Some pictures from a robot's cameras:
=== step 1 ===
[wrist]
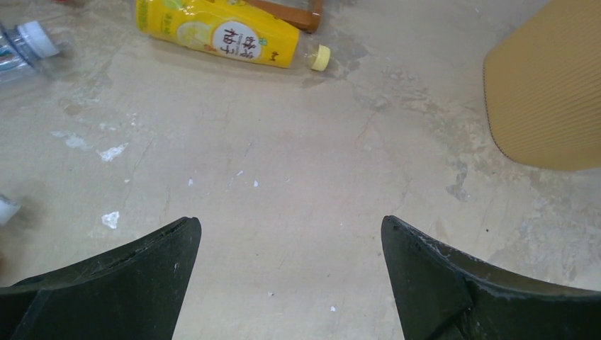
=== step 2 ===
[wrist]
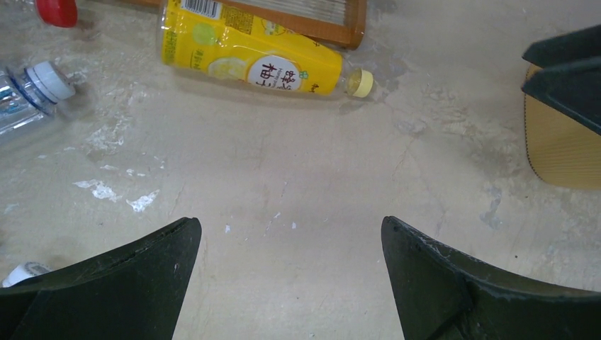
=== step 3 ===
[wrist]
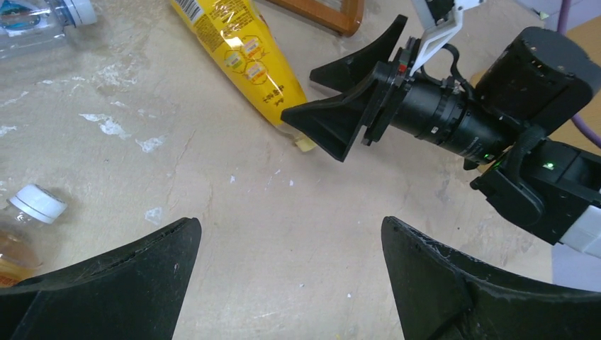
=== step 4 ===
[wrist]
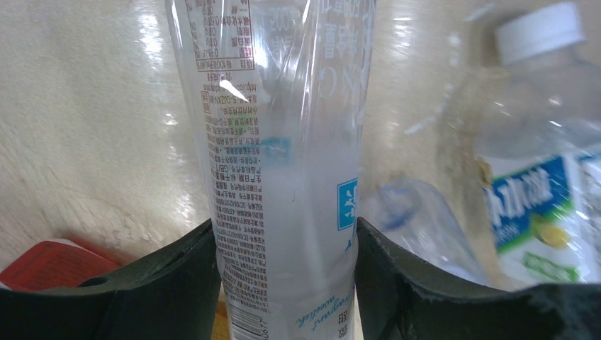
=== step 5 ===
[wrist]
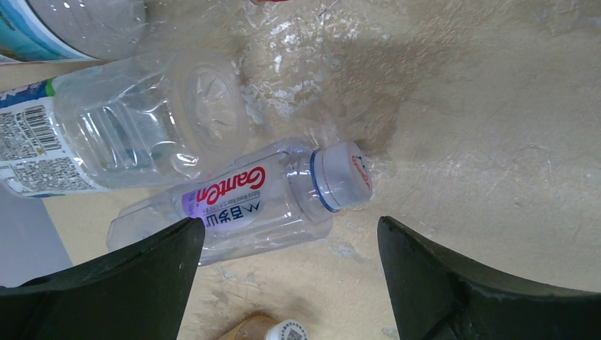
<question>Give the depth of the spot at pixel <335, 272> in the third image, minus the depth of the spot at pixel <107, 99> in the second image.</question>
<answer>87 mm</answer>
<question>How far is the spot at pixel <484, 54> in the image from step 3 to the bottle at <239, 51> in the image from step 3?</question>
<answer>527 mm</answer>
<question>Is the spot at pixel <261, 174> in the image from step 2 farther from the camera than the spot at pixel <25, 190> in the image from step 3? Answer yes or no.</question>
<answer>Yes</answer>
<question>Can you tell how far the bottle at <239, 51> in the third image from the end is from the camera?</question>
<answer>293 mm</answer>
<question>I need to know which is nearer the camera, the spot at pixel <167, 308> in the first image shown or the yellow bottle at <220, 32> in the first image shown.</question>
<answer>The spot at pixel <167, 308> in the first image shown</answer>
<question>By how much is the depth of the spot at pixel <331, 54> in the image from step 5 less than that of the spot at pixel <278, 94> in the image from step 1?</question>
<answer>228 mm</answer>
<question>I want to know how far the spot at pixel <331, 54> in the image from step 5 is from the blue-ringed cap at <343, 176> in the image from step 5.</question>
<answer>65 mm</answer>
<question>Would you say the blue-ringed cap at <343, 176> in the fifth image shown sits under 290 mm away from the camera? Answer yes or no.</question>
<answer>Yes</answer>
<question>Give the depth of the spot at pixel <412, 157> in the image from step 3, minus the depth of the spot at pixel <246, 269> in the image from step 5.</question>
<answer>213 mm</answer>
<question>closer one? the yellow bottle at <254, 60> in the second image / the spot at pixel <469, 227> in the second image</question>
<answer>The yellow bottle at <254, 60> in the second image</answer>
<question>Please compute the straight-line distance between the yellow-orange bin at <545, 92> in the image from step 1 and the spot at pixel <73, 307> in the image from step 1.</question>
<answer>469 mm</answer>
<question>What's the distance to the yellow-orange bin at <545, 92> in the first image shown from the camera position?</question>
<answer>363 mm</answer>
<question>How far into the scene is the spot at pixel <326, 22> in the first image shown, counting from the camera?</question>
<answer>424 mm</answer>
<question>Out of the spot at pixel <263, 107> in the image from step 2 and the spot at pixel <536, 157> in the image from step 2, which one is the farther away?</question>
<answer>The spot at pixel <536, 157> in the image from step 2</answer>
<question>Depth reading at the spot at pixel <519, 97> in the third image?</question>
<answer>232 mm</answer>
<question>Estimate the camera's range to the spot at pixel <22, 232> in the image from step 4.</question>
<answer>189 mm</answer>
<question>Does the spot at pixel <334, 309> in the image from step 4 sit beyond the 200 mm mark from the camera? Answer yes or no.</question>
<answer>No</answer>
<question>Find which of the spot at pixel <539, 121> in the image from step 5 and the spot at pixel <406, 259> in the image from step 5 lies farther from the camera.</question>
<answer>The spot at pixel <539, 121> in the image from step 5</answer>
